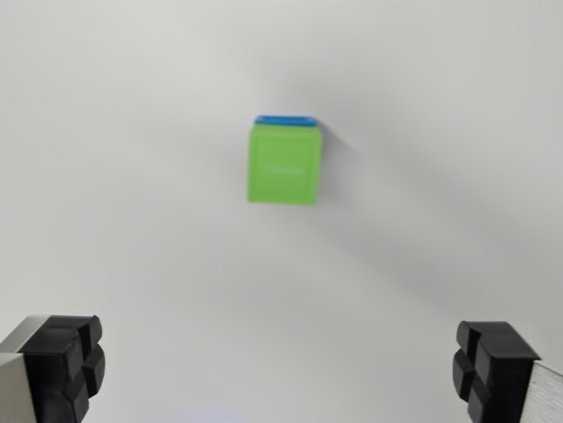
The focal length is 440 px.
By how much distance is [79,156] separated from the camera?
0.44 metres

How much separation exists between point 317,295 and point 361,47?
0.831 ft

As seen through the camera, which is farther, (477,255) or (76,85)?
(477,255)

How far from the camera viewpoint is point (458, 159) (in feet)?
1.43

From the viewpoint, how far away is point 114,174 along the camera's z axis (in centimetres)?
44.5

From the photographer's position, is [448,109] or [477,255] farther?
[477,255]

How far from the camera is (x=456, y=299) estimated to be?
479mm

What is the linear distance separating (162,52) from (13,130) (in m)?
0.17

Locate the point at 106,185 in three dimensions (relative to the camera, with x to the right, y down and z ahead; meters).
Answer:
(-0.183, -0.028, 0.448)

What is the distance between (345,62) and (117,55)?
210mm

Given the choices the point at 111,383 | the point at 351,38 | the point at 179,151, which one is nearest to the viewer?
the point at 351,38

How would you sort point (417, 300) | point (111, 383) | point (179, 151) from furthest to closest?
point (111, 383) > point (417, 300) > point (179, 151)

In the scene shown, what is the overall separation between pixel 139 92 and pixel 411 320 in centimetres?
36.4

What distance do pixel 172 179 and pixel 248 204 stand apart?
79mm

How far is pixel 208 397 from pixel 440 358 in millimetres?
267

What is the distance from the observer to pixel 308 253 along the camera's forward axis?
46.6 centimetres

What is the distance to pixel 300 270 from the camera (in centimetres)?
47.2

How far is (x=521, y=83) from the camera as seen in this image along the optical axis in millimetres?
415

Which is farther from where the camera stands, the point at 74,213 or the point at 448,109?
the point at 74,213

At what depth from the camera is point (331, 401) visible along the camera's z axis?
518 mm

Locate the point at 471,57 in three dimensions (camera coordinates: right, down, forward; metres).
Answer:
(0.168, -0.142, 0.410)

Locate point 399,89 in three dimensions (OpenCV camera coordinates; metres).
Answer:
(0.104, -0.116, 0.419)

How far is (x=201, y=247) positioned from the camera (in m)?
0.47
